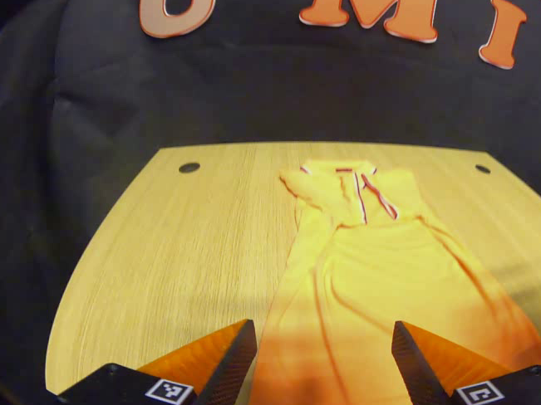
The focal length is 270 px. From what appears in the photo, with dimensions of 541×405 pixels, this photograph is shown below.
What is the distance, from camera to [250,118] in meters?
0.560

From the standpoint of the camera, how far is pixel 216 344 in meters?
0.113

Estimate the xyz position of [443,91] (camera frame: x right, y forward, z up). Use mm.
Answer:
(397, 490, 318)

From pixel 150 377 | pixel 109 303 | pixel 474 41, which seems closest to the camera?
pixel 150 377

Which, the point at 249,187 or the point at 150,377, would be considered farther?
the point at 249,187

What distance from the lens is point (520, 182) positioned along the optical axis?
0.467 m

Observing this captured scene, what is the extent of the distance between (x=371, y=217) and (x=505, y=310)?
0.256 metres

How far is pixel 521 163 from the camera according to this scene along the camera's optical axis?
1.658 ft

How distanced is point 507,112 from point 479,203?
1.188 feet

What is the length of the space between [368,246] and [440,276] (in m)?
0.107

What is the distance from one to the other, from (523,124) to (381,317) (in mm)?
716

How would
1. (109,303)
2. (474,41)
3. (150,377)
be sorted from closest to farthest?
(150,377) < (109,303) < (474,41)

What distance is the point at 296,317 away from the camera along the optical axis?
247 millimetres

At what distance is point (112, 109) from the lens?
517 millimetres

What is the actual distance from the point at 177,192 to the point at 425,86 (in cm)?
58.8

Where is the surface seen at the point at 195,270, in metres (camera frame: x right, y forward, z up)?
(-0.094, 0.307, -0.091)

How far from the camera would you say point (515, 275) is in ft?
0.823

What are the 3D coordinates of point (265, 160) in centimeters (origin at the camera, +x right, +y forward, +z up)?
(-1.2, 53.9, 9.7)

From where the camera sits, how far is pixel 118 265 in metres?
0.321

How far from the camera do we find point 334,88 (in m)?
0.509

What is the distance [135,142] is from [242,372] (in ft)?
2.057

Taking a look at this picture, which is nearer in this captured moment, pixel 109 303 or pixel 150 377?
pixel 150 377
